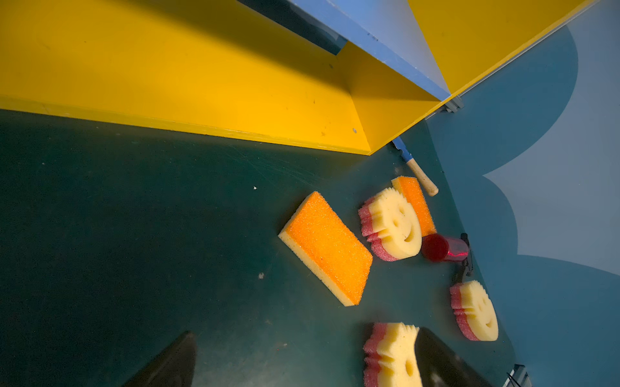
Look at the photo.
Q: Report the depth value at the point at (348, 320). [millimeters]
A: 256mm
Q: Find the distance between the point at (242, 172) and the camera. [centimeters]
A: 23.0cm
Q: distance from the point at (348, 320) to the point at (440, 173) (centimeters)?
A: 56.5cm
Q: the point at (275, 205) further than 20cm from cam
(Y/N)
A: Y
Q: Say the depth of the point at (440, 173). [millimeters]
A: 637mm
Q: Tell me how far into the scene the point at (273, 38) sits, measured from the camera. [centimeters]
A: 31.6cm
